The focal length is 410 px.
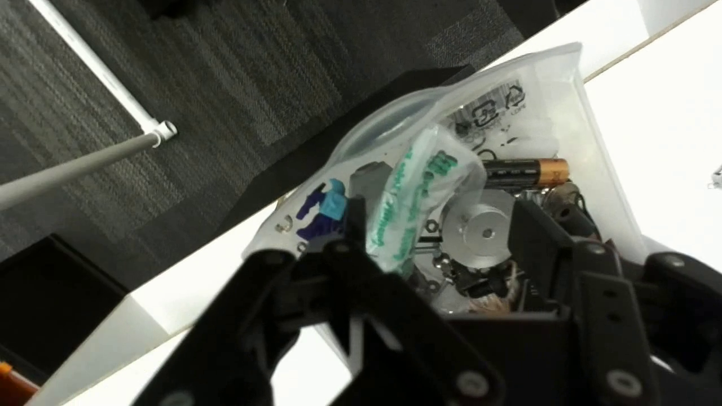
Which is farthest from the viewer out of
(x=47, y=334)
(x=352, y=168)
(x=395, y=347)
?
(x=47, y=334)

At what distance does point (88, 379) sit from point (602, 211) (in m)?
0.620

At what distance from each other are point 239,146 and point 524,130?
1.048 meters

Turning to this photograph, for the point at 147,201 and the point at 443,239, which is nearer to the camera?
the point at 443,239

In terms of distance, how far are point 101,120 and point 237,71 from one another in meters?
0.376

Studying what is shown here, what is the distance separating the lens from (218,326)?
89 mm

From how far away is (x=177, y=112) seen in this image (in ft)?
3.641

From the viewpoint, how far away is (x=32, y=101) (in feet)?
3.484

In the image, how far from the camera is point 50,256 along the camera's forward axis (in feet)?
3.859

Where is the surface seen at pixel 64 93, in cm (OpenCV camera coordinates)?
(-76.5, -28.6, 106.2)

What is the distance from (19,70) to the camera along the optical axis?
1041 millimetres

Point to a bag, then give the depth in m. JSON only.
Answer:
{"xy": [414, 197], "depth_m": 0.176}

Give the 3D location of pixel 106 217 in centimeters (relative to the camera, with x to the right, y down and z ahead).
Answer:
(-72.5, 3.6, 117.6)

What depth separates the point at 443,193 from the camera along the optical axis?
18.8 centimetres

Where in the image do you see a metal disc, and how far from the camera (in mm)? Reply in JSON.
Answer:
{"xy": [476, 228], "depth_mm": 208}

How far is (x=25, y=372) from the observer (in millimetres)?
917

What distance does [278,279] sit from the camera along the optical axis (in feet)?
0.347

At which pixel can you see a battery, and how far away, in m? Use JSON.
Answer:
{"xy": [524, 172], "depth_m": 0.201}
